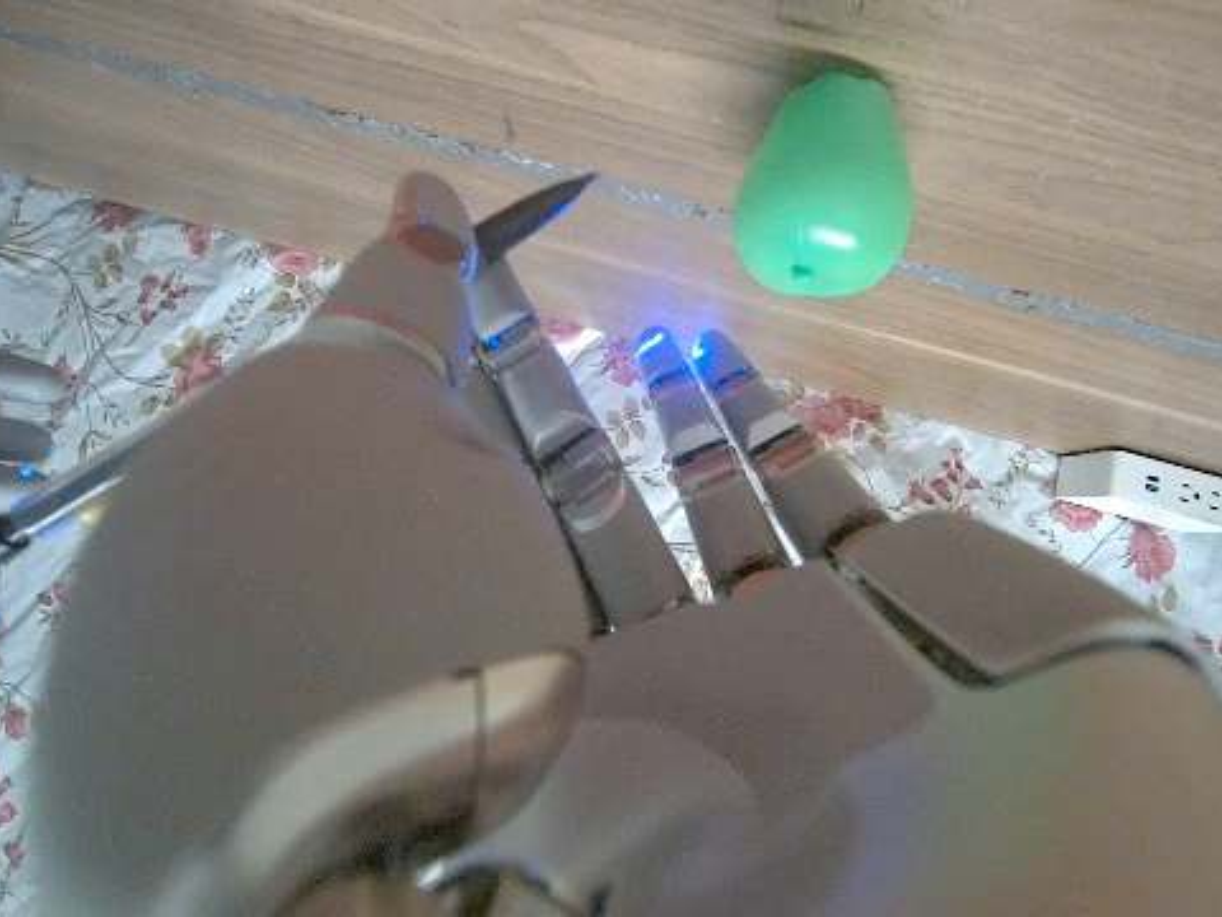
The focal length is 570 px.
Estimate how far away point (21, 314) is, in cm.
59.7
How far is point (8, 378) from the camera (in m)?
0.201
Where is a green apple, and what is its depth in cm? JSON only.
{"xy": [823, 194], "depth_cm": 20.5}
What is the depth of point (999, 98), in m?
0.216
